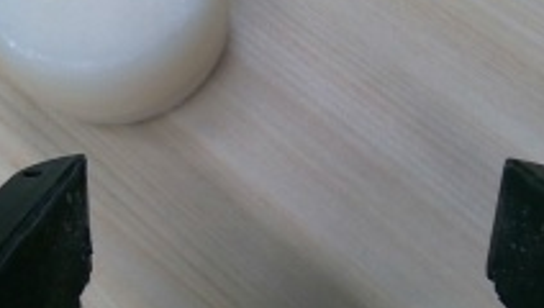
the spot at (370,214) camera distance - 156 mm
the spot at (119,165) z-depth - 158 mm
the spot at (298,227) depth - 155 mm
